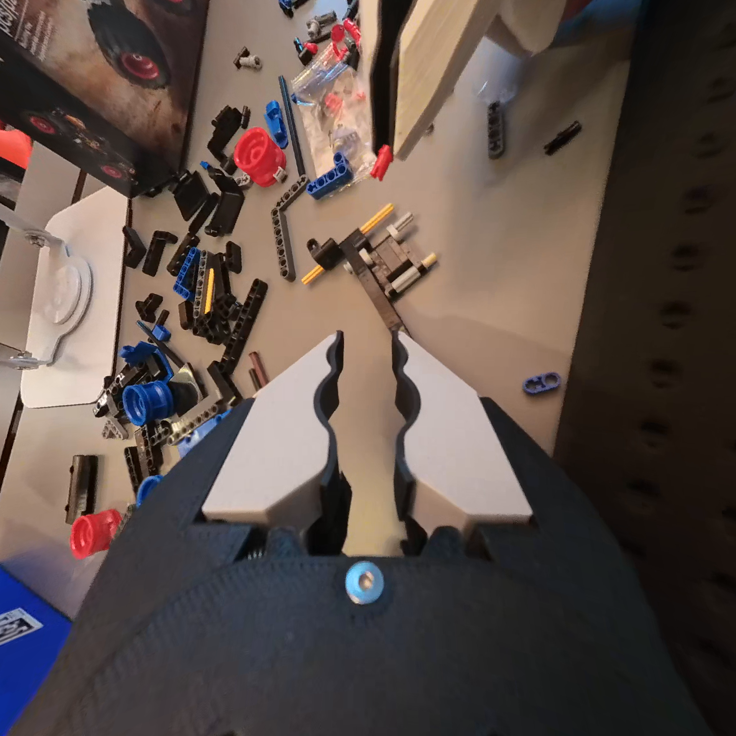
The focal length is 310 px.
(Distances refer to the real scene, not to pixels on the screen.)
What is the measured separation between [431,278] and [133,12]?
31.4cm

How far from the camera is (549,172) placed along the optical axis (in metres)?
0.154

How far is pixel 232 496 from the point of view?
0.216ft

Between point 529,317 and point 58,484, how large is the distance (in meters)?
0.424

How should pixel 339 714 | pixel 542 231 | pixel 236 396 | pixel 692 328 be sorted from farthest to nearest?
pixel 236 396 → pixel 542 231 → pixel 692 328 → pixel 339 714

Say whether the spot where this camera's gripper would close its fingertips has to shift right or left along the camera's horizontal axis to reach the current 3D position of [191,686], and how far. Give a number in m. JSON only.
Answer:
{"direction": "left", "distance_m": 0.023}

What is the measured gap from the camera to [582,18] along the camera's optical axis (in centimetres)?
15.7

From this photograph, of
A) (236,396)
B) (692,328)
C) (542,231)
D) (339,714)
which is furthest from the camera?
(236,396)

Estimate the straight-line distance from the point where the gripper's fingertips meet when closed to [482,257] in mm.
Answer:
75

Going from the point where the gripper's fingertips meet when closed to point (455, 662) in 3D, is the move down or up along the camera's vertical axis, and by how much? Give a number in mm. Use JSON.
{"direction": "down", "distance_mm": 55}

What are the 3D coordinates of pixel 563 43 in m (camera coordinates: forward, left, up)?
(0.160, -0.101, 0.168)

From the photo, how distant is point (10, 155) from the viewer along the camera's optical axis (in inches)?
80.48

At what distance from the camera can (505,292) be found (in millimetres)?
155

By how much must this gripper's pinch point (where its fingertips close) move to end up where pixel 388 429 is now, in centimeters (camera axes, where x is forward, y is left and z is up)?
(1.9, -1.1, -4.9)

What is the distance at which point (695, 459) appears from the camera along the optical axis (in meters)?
0.105

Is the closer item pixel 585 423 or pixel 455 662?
pixel 455 662

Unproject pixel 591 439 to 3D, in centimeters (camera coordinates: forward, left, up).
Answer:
(12.1, -8.7, -2.8)

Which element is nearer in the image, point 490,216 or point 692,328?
point 692,328

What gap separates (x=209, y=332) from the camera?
226 mm

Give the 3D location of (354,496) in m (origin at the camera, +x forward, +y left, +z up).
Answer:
(0.174, 0.008, -0.072)

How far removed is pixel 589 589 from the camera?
0.170ft

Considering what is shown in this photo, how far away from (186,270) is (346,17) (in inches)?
8.45

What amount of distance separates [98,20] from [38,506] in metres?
0.413

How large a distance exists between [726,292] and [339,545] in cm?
19.8

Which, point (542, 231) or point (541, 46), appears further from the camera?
point (542, 231)

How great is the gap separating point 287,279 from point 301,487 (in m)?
0.169

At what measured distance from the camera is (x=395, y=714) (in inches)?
1.47
